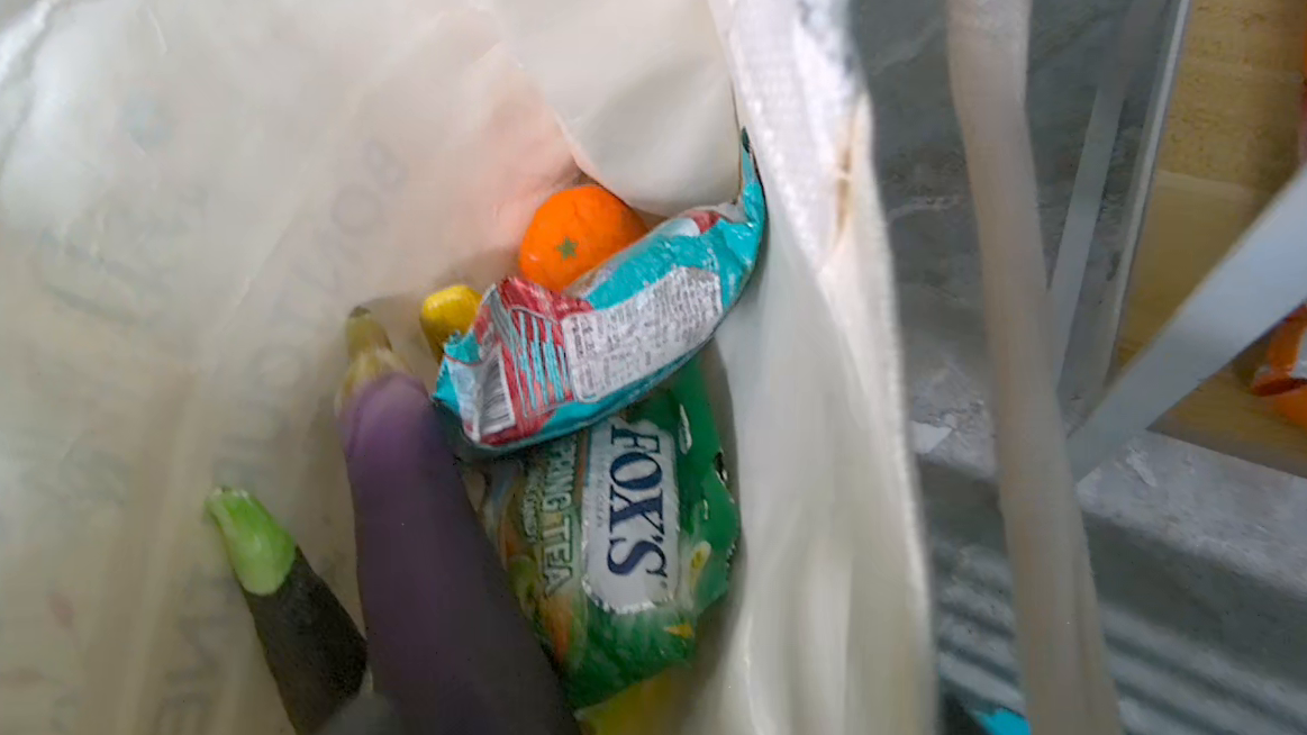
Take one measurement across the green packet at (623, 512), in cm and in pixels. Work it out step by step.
Real span ≈ 6.2 cm
Endpoints: (582, 429), (692, 653)
Apparent span = √((692 - 582)² + (653 - 429)²) = 250 px
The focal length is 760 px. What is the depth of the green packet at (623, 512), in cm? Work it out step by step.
Distance = focal length · real span / apparent span = 760 · 6.2 / 250 = 18.8 cm
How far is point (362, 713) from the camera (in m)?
0.09
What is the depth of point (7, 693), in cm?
17.5
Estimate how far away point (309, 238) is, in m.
0.23
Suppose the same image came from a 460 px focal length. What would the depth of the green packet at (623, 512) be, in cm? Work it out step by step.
Distance = focal length · real span / apparent span = 460 · 6.2 / 250 = 11.4 cm
